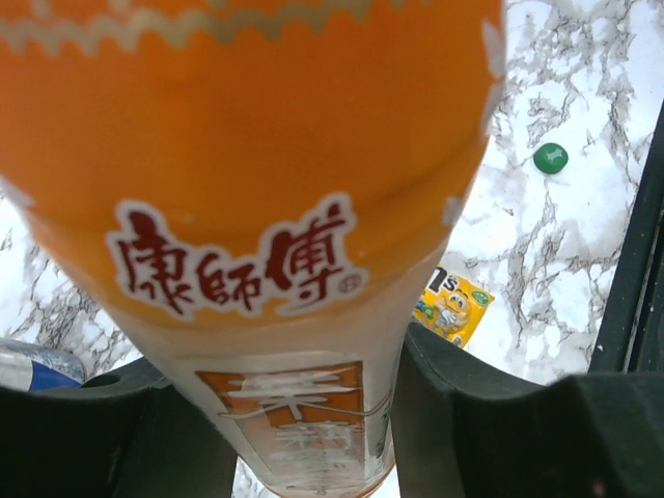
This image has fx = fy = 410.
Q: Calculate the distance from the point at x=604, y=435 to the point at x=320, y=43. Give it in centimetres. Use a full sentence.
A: The Euclidean distance from the point at x=604, y=435 to the point at x=320, y=43 measures 4.1 cm.
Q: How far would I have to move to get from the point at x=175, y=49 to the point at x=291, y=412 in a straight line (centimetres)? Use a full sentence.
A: The real-world distance between the point at x=175, y=49 and the point at x=291, y=412 is approximately 6.5 cm.
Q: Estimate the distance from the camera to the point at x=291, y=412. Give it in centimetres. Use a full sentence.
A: The depth at the point at x=291, y=412 is 7.8 cm.
